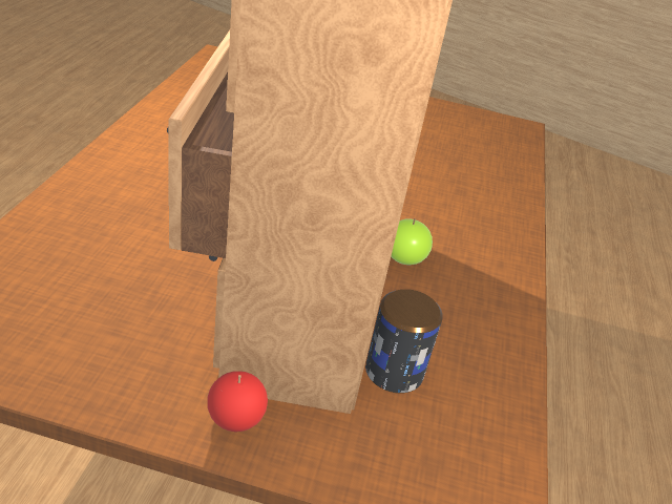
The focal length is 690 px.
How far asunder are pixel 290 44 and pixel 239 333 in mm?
328

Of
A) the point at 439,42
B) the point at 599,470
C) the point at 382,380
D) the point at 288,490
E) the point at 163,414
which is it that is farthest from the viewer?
the point at 599,470

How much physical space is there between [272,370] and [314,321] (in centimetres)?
9.2

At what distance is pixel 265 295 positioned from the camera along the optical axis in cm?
71.5

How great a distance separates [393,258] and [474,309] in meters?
0.14

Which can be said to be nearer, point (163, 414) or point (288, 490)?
point (288, 490)

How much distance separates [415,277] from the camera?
1.03 m

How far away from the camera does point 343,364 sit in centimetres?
76.2

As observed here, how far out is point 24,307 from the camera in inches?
34.25

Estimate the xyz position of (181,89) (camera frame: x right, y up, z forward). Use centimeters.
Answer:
(-31.5, 33.0, 141.3)

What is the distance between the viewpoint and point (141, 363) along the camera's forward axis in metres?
0.82

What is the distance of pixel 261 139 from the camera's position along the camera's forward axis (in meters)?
0.61

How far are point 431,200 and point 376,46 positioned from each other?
680 millimetres

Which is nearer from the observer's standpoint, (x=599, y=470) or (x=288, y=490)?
(x=288, y=490)

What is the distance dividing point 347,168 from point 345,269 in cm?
11.3

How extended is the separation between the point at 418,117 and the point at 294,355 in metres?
0.31

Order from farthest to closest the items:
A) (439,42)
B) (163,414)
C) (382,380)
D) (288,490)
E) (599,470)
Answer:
(599,470) > (382,380) > (163,414) > (288,490) > (439,42)

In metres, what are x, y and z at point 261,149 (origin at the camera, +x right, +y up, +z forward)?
(-0.065, 0.091, 0.614)

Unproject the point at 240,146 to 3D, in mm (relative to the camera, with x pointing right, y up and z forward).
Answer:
(-84, 93, 614)

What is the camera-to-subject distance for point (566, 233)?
9.065 feet

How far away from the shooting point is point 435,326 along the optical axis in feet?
2.59

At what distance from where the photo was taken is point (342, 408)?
80.5 centimetres
